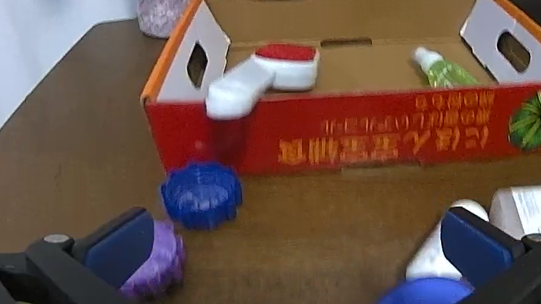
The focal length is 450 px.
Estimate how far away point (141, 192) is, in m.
0.31
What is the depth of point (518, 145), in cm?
31.8
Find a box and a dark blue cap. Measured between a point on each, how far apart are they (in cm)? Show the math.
Box: pixel (373, 109), depth ≈ 29.2 cm
Dark blue cap: pixel (201, 194), depth ≈ 28.4 cm
Difference across the image ≈ 12.4 cm
Depth difference = 29.2 - 28.4 = 0.8 cm
Distance = sqrt(difference across the image^2 + depth difference^2) = sqrt(12.4^2 + 0.8^2) = 12.4 cm
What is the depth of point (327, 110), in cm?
29.1
